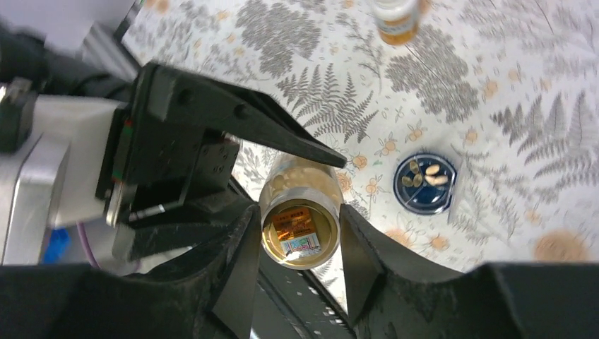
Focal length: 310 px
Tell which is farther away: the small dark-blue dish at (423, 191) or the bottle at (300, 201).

The small dark-blue dish.

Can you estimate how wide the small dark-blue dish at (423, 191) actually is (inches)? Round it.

3 inches.

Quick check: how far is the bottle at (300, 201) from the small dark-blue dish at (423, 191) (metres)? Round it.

0.27 metres.

